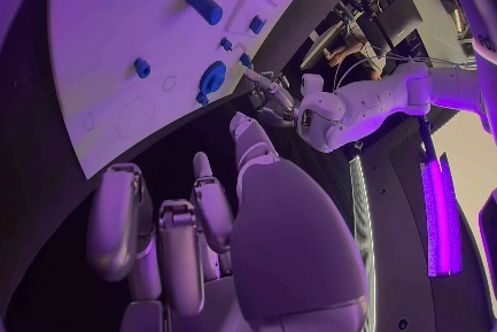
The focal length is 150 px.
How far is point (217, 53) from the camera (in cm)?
22.6
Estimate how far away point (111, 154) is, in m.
0.175
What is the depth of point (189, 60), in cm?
18.6
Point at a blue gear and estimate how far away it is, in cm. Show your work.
Position in the image: (212, 78)
Edge pixels: (197, 99), (223, 64)
Size in the image = sqrt((223 - 197)**2 + (99 - 64)**2) = 44 px
Real size ~ 7.4 cm
Depth = focal length * real size / size in the image = 150 * 7.4 / 44 = 25.2 cm
